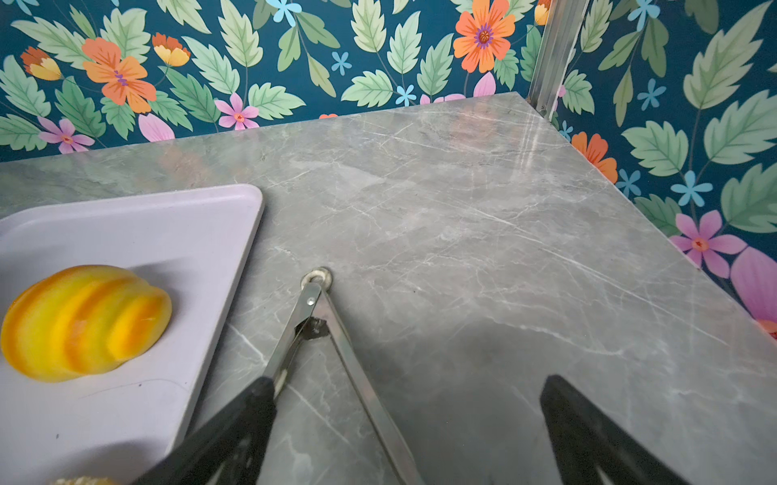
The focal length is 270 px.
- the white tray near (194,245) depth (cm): 25
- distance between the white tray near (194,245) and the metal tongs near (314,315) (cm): 15
